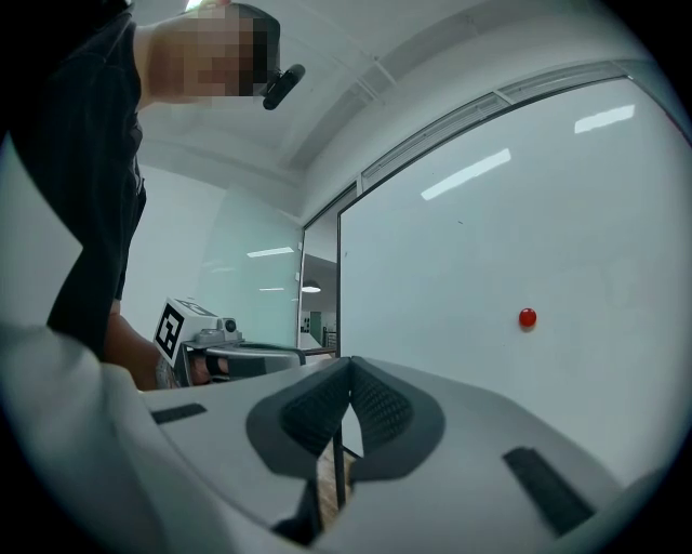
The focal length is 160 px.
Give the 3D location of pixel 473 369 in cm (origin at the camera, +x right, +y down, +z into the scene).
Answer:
(22.6, 16.8, 22.9)

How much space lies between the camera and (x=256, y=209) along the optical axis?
1.362m

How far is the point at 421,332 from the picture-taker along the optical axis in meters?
0.327

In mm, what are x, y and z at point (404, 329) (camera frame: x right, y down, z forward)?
(133, 122, 358)

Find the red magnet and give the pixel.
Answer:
(527,319)

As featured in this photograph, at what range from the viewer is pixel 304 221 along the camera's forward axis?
175.9cm

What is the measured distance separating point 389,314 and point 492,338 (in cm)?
23.2

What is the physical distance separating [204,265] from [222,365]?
1238 mm

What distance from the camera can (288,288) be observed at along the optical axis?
150.9 centimetres

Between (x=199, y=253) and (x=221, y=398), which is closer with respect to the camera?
(x=221, y=398)

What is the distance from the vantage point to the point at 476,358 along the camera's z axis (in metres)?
0.231

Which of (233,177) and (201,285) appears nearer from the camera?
(201,285)

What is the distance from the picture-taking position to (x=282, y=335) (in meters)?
1.370

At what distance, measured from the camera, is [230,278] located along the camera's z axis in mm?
1113

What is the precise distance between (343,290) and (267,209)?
1.384 m

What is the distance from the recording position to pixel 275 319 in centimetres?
134.8

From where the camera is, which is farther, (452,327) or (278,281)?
(278,281)

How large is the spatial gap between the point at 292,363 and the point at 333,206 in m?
1.538
